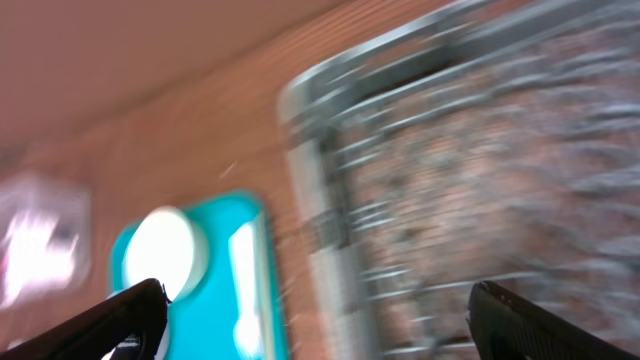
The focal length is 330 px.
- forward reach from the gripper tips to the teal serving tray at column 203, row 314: 25.3 centimeters
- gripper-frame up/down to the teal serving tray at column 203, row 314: 28.3 centimeters down
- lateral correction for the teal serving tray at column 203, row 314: left
